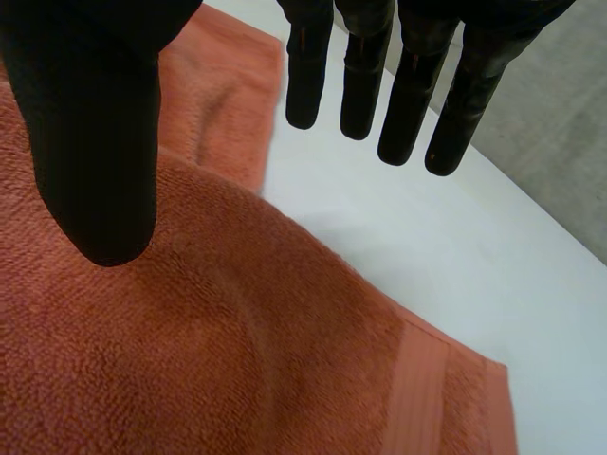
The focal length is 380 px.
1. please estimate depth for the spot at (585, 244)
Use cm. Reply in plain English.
Measured from the camera, the spot at (585, 244) is 50cm away.
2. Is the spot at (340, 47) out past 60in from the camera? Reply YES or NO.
NO.
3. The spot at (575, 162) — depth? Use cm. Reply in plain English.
In this image, the depth of the spot at (575, 162) is roughly 50cm.
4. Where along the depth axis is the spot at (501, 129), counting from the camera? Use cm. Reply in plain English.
The camera is separated from the spot at (501, 129) by 57cm.
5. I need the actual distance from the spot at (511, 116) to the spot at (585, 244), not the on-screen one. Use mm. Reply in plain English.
The 3D distance between the spot at (511, 116) and the spot at (585, 244) comes to 211mm.
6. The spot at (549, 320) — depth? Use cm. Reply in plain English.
The z-distance from the camera to the spot at (549, 320) is 34cm.
